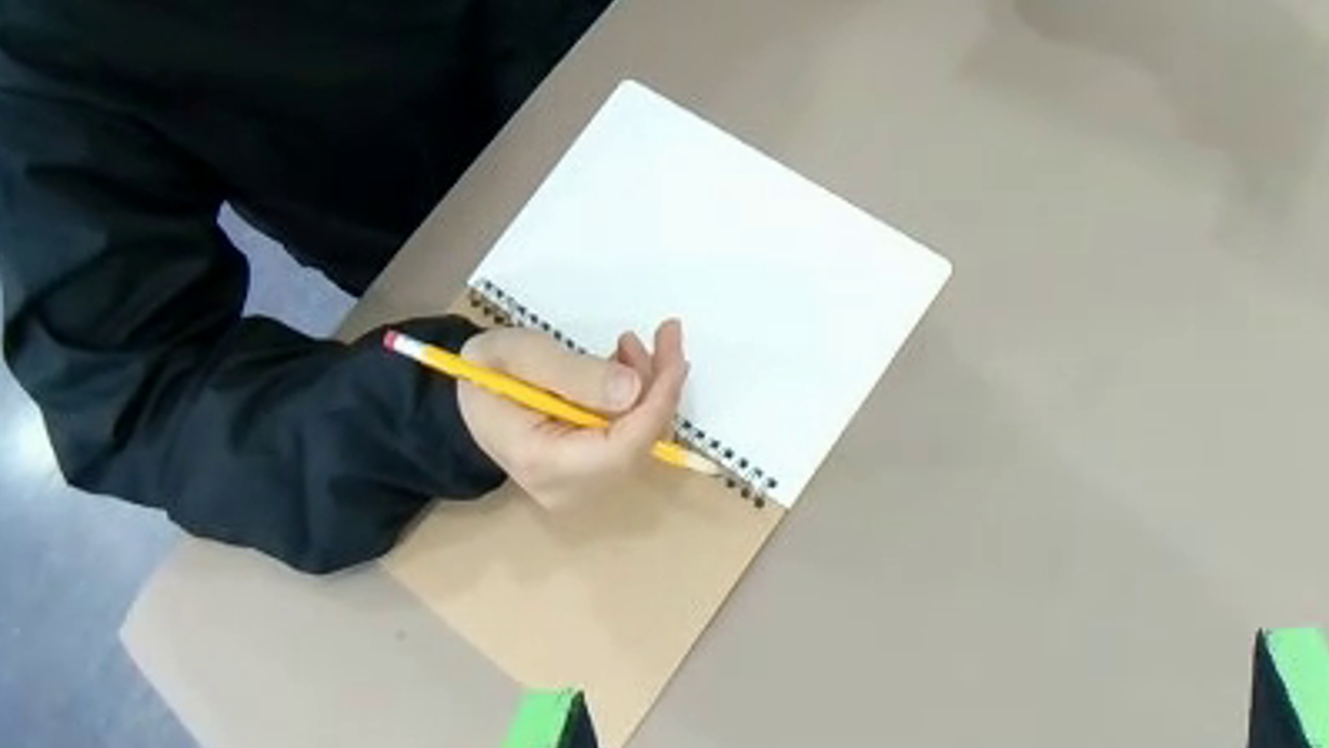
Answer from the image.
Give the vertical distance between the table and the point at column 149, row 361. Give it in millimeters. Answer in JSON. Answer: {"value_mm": 76}
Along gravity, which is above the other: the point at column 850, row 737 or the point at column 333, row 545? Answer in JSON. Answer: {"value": "point at column 333, row 545"}
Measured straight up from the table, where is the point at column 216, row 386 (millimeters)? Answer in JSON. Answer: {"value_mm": 63}
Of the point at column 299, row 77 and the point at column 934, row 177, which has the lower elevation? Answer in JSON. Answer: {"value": "point at column 934, row 177"}
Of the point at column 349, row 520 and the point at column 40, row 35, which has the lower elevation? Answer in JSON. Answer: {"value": "point at column 349, row 520"}
